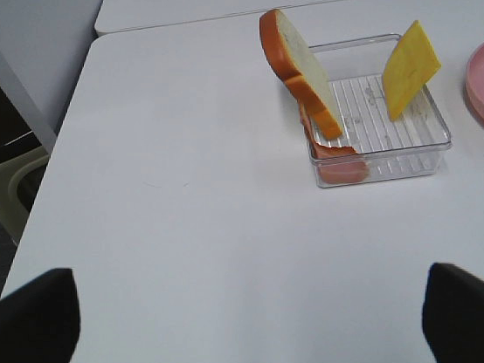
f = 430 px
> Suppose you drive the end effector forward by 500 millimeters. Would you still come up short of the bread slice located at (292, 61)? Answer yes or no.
no
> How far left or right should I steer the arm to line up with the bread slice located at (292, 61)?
right: 43 millimeters
